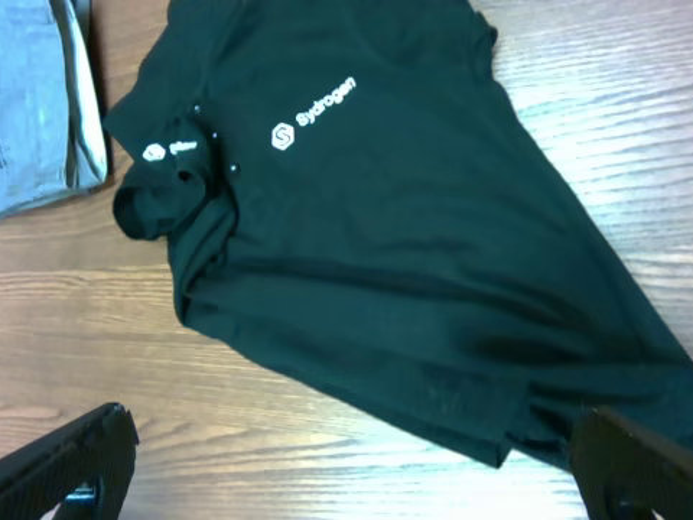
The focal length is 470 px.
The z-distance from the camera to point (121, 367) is 51.4cm.
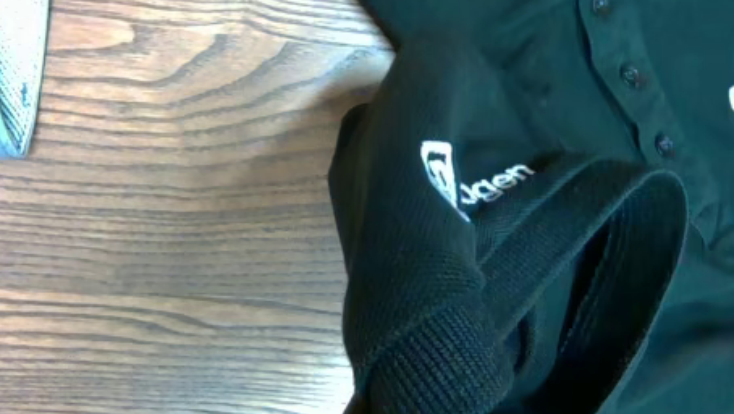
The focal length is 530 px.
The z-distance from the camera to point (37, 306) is 24.4cm.
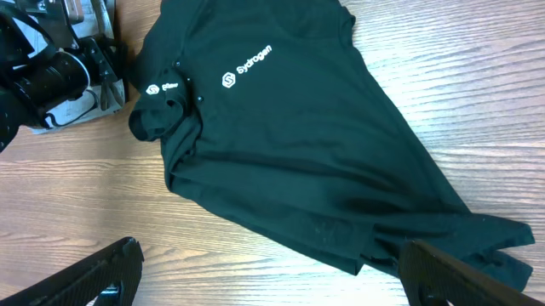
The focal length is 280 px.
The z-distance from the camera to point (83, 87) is 38.3cm.
